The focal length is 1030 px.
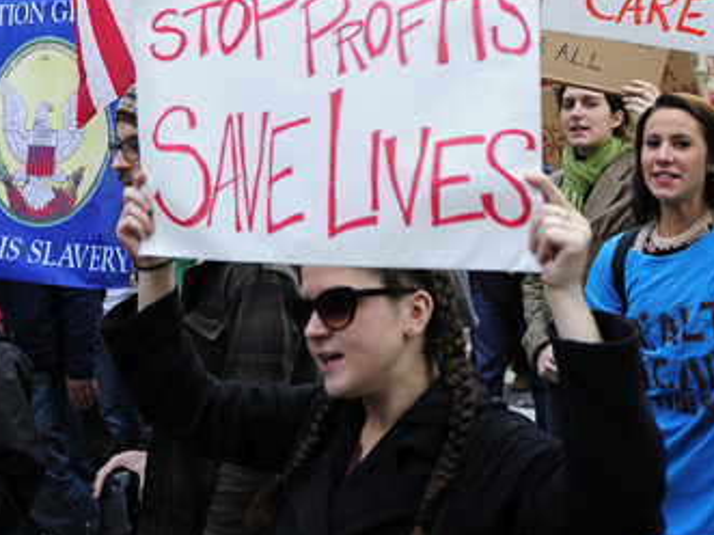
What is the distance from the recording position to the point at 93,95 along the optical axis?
413cm

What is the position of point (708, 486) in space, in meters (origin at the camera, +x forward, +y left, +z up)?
(3.02, -1.00, -0.62)

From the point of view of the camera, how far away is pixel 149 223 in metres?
2.09

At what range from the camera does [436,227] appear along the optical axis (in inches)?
70.3

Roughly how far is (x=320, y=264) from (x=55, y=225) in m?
2.97

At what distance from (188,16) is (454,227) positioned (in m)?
0.74

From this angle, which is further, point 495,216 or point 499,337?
point 499,337

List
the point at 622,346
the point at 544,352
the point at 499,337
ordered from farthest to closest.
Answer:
the point at 499,337, the point at 544,352, the point at 622,346

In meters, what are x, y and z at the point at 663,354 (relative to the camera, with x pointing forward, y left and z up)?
(3.12, -0.90, -0.26)

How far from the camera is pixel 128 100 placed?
3.13 metres

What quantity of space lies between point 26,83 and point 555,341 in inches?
144

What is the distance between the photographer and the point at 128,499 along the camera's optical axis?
2.92 metres

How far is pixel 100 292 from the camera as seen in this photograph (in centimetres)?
570

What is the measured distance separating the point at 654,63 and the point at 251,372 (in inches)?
104

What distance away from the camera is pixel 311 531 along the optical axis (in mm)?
1945

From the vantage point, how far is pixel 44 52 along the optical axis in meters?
4.65

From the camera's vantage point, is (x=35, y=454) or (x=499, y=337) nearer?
(x=35, y=454)

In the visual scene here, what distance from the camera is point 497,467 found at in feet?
6.02

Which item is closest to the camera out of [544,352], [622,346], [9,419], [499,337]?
[622,346]

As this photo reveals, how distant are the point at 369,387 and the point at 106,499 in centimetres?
122

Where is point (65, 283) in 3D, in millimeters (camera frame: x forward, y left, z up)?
(4535, 1307, -73)

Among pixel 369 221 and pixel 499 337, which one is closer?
pixel 369 221

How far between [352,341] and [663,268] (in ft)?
5.02
